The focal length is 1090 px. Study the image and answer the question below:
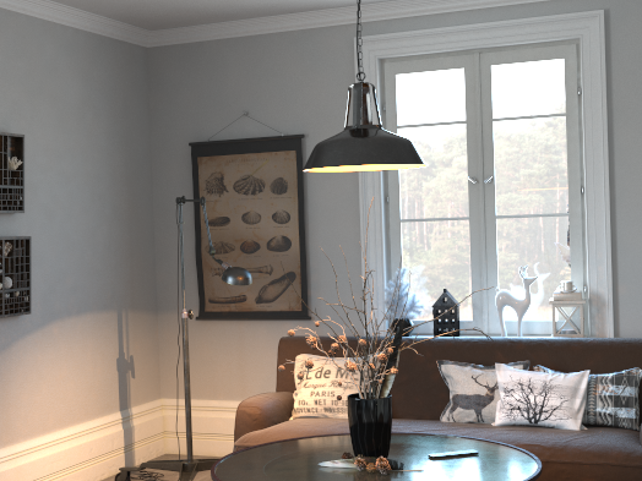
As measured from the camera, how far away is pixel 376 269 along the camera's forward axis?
650 centimetres

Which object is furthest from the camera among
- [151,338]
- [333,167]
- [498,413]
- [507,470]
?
[151,338]

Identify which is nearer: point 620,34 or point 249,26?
point 620,34

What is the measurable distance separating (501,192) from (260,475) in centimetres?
273

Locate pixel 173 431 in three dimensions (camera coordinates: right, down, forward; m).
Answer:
(-0.96, 1.24, 7.00)

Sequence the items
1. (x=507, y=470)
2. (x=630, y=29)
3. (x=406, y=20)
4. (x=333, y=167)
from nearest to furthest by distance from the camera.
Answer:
(x=507, y=470) → (x=333, y=167) → (x=630, y=29) → (x=406, y=20)

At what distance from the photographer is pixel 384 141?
13.6ft

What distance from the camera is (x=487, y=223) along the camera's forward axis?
20.7 feet

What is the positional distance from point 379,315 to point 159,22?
7.37ft

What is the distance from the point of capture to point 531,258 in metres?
6.23

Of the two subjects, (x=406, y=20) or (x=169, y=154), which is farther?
(x=169, y=154)

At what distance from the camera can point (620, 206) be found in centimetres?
600

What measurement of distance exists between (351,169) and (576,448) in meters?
1.61

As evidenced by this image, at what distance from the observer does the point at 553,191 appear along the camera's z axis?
6.17m

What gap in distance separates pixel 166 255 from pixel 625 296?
2865 millimetres

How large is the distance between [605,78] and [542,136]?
1.53 feet

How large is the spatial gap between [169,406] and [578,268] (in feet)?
9.00

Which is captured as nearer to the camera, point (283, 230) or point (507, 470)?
point (507, 470)

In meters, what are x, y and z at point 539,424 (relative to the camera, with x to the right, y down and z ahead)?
(1.04, 0.88, 5.24)

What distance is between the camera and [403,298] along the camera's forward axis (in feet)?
20.7

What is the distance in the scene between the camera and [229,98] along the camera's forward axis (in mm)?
6840

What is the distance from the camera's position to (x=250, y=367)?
22.4 feet

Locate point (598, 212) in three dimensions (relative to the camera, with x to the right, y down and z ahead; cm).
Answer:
(152, -15, 603)
